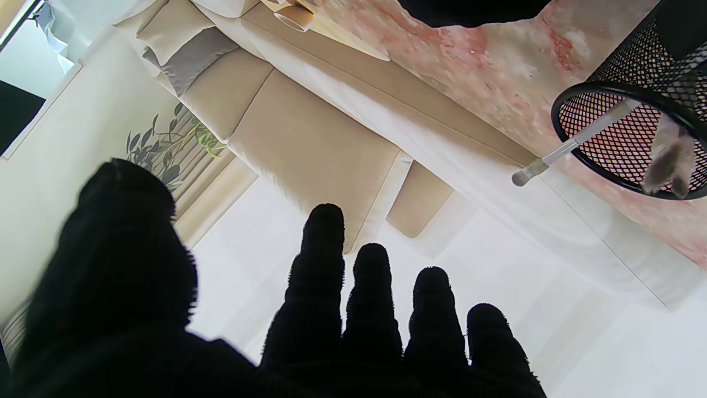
1. the depth at pixel column 256, row 65? Tell me briefly.
Around 73 centimetres.
2. the depth at pixel column 176, row 120? Tell me briefly.
Around 76 centimetres.
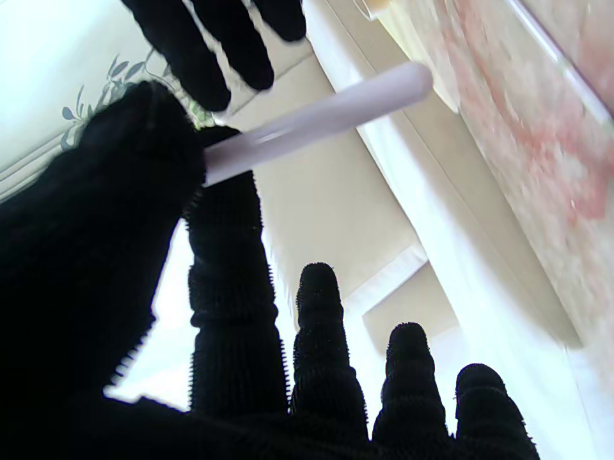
3. the depth at pixel column 480, row 145? Tell me briefly.
Around 49 centimetres.
4. the depth at pixel column 495, row 42? Tell me briefly.
Around 33 centimetres.
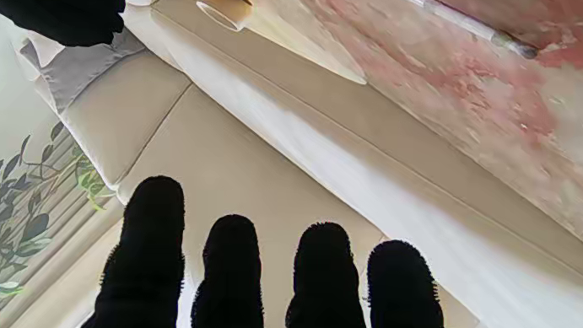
5. the depth at pixel column 116, row 203? Tell me briefly.
Around 68 centimetres.
6. the depth at pixel column 307, row 59? Tell me briefly.
Around 67 centimetres.
